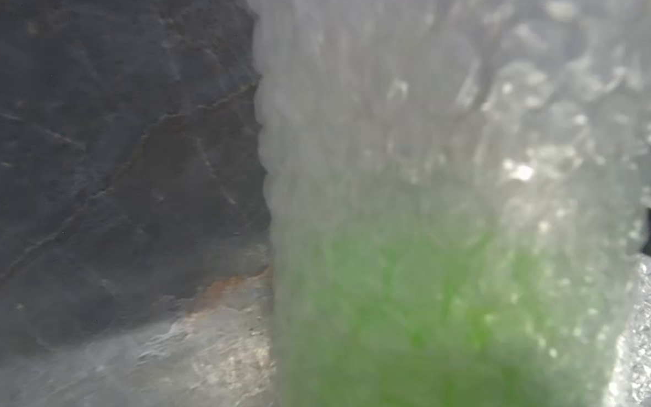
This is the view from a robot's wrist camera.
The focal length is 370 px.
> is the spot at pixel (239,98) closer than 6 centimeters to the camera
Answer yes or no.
No.
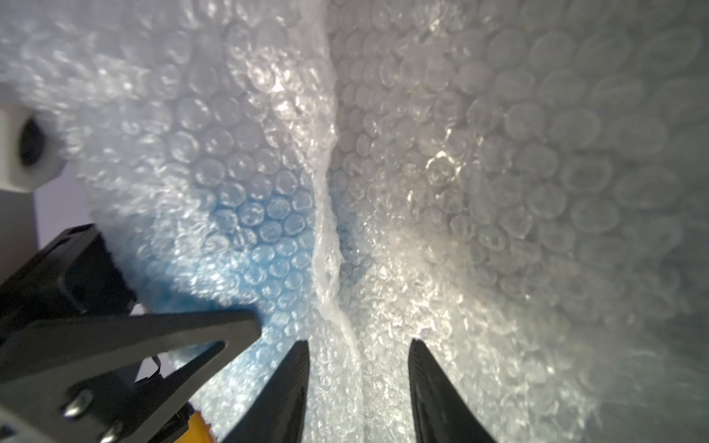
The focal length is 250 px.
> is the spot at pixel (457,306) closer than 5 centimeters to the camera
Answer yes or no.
No.
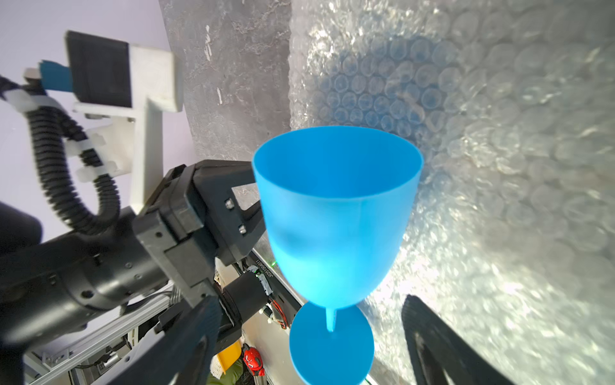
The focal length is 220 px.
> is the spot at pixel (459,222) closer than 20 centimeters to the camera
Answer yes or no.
Yes.
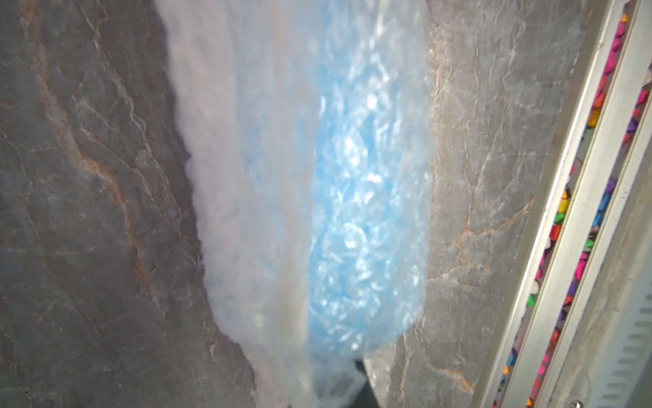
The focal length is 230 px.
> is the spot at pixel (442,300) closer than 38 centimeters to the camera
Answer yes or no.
Yes.
